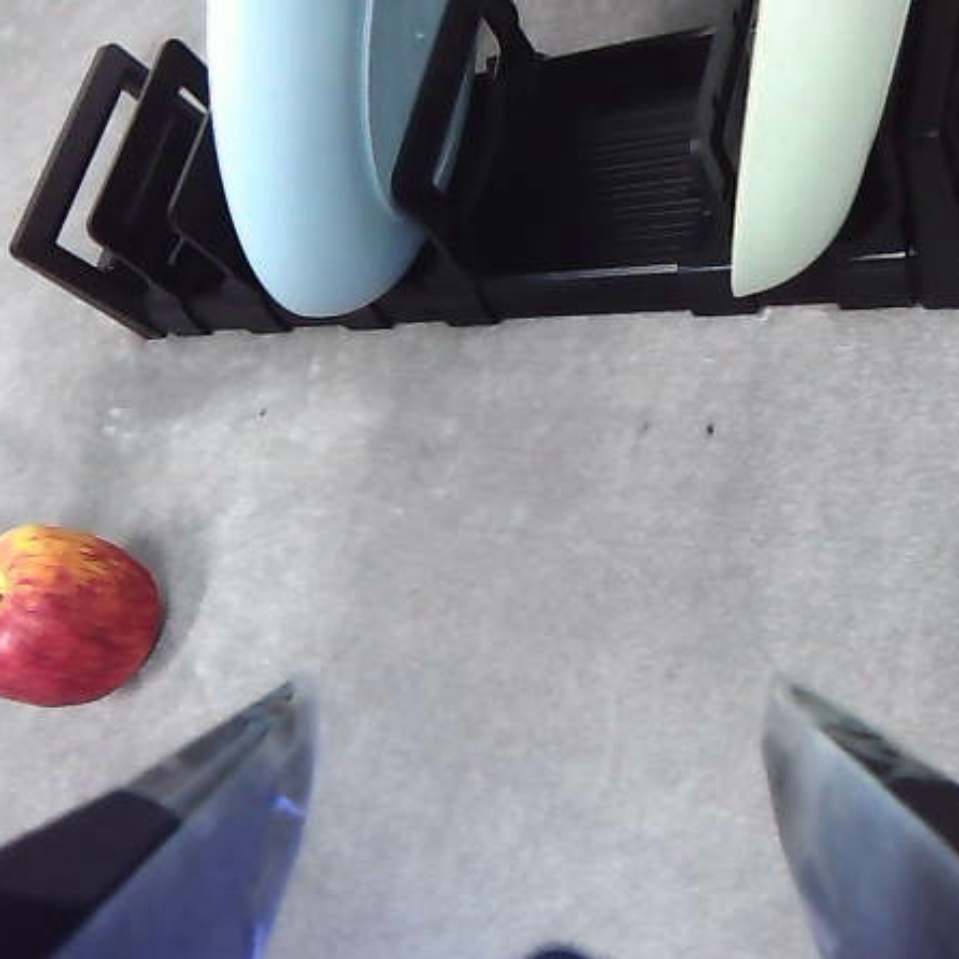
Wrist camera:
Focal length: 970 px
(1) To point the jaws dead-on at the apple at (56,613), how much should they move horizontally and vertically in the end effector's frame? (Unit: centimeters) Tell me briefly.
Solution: You'd move 18.5 centimeters to the left and 9.8 centimeters down.
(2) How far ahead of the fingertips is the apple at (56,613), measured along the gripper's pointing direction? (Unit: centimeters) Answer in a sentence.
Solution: The apple at (56,613) lies ahead of the gripper tips, along the gripper axis, by 21.8 centimeters.
